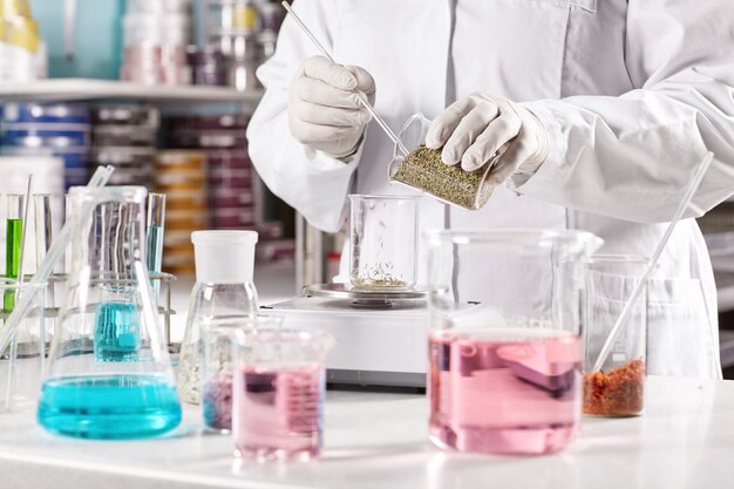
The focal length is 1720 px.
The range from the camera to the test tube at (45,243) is five feet.
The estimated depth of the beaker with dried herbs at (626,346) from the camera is four feet.
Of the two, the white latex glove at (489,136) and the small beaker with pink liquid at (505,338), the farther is the white latex glove.
